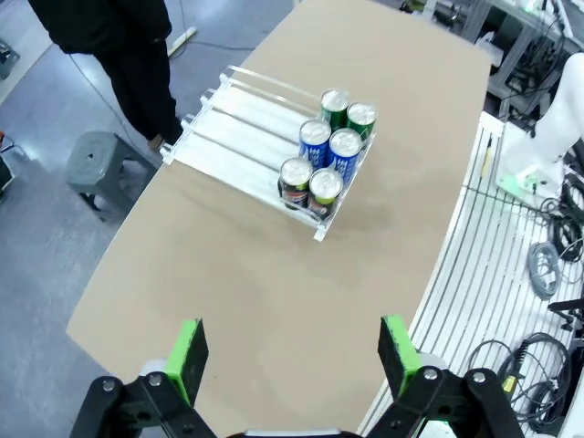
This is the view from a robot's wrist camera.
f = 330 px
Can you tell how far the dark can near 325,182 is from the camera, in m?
Approximately 0.510 m.
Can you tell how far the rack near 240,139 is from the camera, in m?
Approximately 0.678 m.
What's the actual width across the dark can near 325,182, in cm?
Approximately 4.5 cm.
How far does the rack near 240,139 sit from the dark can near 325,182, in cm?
Approximately 26.0 cm.
